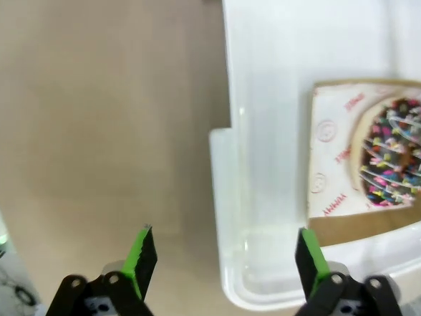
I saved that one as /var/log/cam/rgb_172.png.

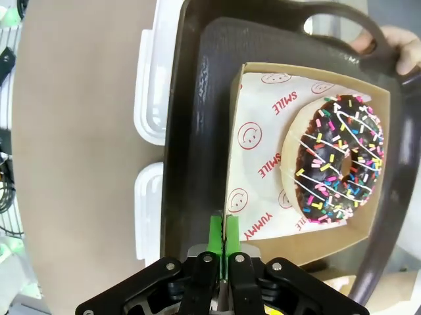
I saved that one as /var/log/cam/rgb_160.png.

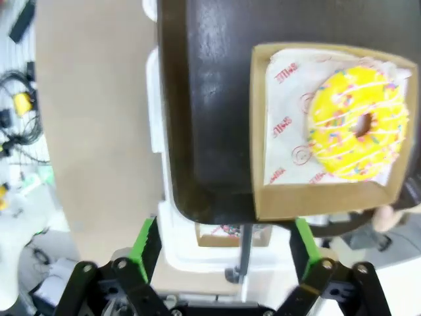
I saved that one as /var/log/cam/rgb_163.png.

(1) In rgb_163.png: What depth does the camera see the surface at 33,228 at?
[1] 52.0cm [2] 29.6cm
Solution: 1
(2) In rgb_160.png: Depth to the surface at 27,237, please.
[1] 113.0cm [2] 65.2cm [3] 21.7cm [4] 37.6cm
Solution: 4
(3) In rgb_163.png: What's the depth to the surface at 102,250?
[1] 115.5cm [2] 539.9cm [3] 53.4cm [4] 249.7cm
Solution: 3
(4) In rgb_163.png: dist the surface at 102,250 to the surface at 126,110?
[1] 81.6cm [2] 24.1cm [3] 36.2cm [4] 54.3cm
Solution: 3
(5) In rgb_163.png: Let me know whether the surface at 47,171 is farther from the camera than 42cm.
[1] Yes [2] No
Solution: 1
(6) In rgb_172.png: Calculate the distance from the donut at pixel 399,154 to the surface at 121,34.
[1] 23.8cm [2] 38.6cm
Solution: 1
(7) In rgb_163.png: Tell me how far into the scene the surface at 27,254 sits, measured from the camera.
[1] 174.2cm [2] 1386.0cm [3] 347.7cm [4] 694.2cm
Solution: 1
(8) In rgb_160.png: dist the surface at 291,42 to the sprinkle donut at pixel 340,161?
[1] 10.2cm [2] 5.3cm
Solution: 1
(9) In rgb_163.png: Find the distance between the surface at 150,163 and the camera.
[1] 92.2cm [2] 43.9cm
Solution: 2
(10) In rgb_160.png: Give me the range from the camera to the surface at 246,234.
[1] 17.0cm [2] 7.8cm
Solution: 1
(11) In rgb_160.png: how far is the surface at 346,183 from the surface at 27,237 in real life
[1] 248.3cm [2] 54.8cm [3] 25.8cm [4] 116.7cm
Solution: 2
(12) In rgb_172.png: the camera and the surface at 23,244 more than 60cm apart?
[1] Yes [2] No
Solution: 2
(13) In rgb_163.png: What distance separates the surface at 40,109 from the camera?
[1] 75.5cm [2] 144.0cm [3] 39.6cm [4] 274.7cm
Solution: 3
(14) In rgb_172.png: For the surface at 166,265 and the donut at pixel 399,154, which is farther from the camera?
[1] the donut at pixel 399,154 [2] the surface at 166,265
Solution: 2
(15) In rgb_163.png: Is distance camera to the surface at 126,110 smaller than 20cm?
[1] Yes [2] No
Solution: 2
